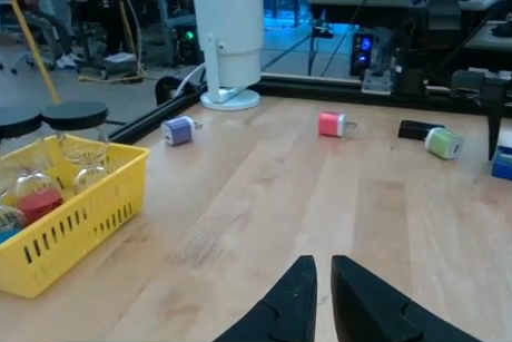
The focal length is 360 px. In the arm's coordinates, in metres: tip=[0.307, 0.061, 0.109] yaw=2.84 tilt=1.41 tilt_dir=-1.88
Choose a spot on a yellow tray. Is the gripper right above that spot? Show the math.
Yellow tray: at (18, 266)
Where the gripper would land: below the picture
Gap right in the picture ≈ -0.178 m
Gap up in the picture ≈ 0.090 m
Picture right, in the arm's axes = (cos(yaw), sin(yaw)) = (cos(2.84), sin(2.84)) = (-0.955, 0.297)
Picture up, in the arm's axes = (-sin(yaw), cos(yaw)) = (-0.297, -0.955)
Move = gap right × picture right + gap up × picture up = -0.178 × (-0.955, 0.297) + 0.090 × (-0.297, -0.955) = (0.143, -0.139) m
New position = tip + move = (0.307, 0.061) + (0.143, -0.139) = (0.450, -0.078) m
Distance to move = √(0.143² + (-0.139)²) = 0.199 m
Lined up (within 0.02 m)? 0.199 ≥ 0.02, so no
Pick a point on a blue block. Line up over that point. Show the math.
Blue block: at (510, 168)
Where the gripper would land: below the picture
Gap right in the picture ≈ 0.243 m
Gap up in the picture ≈ 0.285 m
Picture right, in the arm's axes = (cos(yaw), sin(yaw)) = (cos(2.84), sin(2.84)) = (-0.955, 0.297)
Picture up, in the arm's axes = (-sin(yaw), cos(yaw)) = (-0.297, -0.955)
Move = gap right × picture right + gap up × picture up = 0.243 × (-0.955, 0.297) + 0.285 × (-0.297, -0.955) = (-0.317, -0.200) m
New position = tip + move = (0.307, 0.061) + (-0.317, -0.200) = (-0.010, -0.139) m
Distance to move = √((-0.317)² + (-0.200)²) = 0.375 m
Lined up before moving (within 0.02 m)? 0.375 ≥ 0.02, so no
